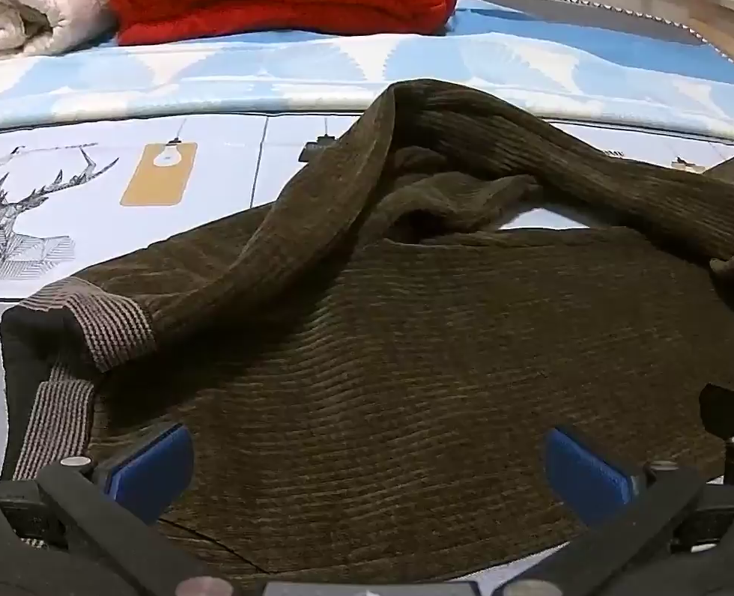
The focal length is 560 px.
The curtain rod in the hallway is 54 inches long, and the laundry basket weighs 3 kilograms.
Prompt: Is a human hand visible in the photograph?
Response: No, there is no human hand visible in the photograph.

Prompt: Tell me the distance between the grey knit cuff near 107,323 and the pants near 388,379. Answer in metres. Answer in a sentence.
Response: The real-world distance between the grey knit cuff near 107,323 and the pants near 388,379 is approximately 0.170 m.

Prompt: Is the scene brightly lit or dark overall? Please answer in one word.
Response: Bright

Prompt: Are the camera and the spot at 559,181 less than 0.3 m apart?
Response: no

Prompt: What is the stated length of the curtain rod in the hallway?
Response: 54 inches

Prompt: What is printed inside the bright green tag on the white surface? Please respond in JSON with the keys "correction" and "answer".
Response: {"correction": "The printed tag is yellowish-orange, not bright green.", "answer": "a light bulb"}

